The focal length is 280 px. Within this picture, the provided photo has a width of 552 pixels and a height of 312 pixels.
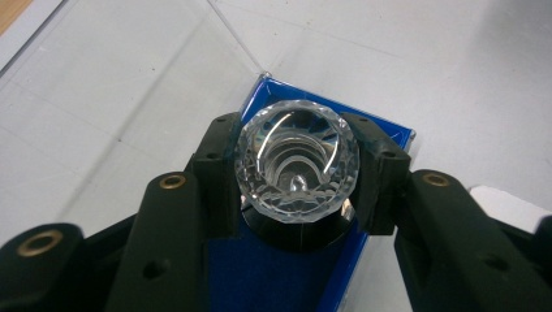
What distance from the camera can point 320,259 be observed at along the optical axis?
124 millimetres

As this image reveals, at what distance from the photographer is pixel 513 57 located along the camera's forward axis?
0.157 meters

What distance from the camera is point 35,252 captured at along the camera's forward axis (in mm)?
55

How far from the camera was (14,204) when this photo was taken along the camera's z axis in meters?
0.172

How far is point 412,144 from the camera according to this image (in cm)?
14.9

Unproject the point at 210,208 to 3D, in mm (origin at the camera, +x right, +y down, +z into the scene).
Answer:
(-20, 16, 86)

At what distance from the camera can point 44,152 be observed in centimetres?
18.2

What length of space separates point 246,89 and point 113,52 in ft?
0.349

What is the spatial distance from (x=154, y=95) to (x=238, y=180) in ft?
0.406

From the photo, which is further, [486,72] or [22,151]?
[22,151]

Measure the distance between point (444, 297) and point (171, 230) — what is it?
0.058 meters

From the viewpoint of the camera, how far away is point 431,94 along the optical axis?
157 mm

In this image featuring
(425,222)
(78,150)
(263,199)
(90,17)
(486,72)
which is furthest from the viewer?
(90,17)

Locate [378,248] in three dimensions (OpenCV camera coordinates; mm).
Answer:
(49, 44, 135)

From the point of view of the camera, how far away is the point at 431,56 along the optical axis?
16.5 cm

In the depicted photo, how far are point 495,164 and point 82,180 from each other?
0.755ft

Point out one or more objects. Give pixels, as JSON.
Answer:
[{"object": "faceted glass", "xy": [296, 160]}]

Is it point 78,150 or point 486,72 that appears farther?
point 78,150
